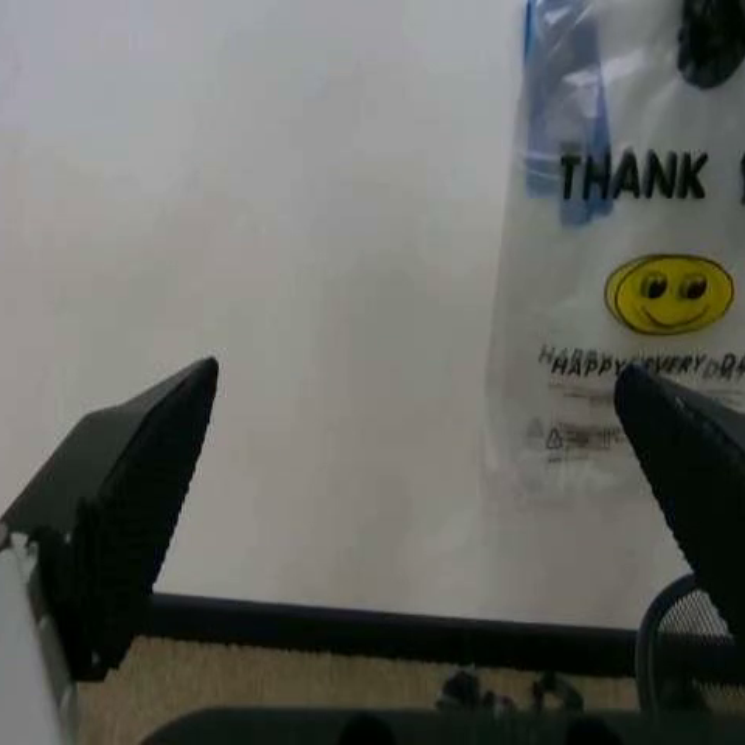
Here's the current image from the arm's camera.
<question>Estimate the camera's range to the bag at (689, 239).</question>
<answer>Maybe 460 millimetres.</answer>
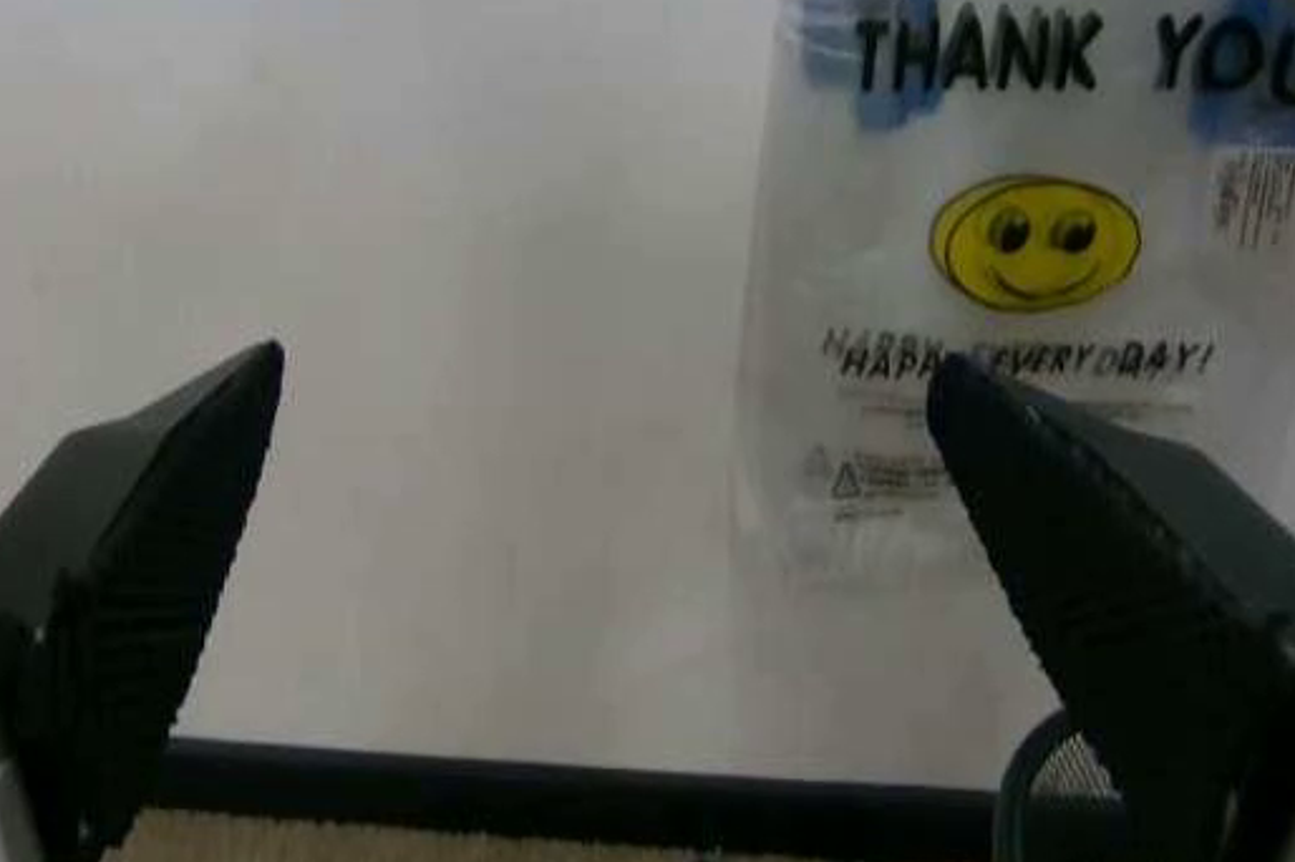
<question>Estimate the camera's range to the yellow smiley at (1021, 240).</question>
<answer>Maybe 471 millimetres.</answer>
